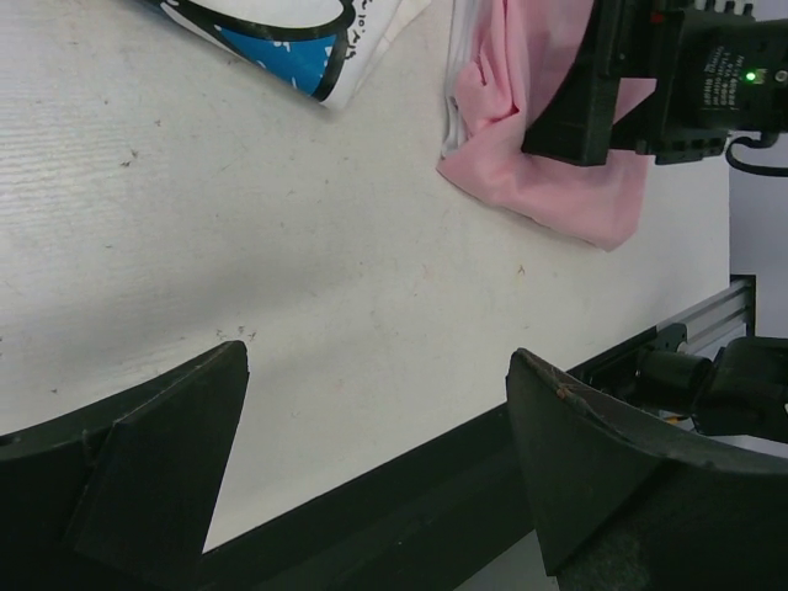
10 centimeters forward along the gripper axis — would that still leave it short of the pink t-shirt at (579, 197)?
a) No b) Yes
b)
distance camera the white daisy-print t-shirt at (296, 31)
a) 45 centimeters b) 24 centimeters
b)
Would you say the pink t-shirt at (579, 197) is left or right of the gripper?
a) right b) left
a)
Left or right of the gripper: the white daisy-print t-shirt at (296, 31)?
a) right b) left
b)
